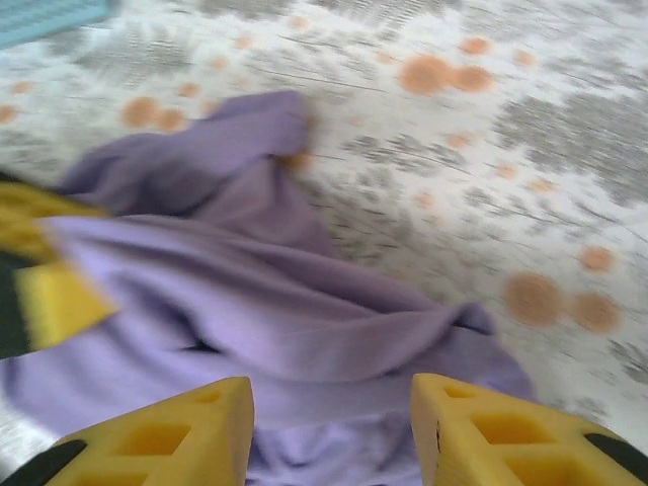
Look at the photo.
Input: Robot, how far forward along the gripper's axis is the purple cloth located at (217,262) from your fingertips?
Options: 3.8 centimeters | 6.7 centimeters
Output: 6.7 centimeters
Input: I need the distance between the fingertips and the flowered table cover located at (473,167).
Options: 14.1 centimeters | 7.2 centimeters | 3.7 centimeters | 27.6 centimeters
Output: 27.6 centimeters
Input: What left-right shift would put the TCP in line with the purple cloth?
Options: 4.3 centimeters to the left | 4.3 centimeters to the right
Output: 4.3 centimeters to the left
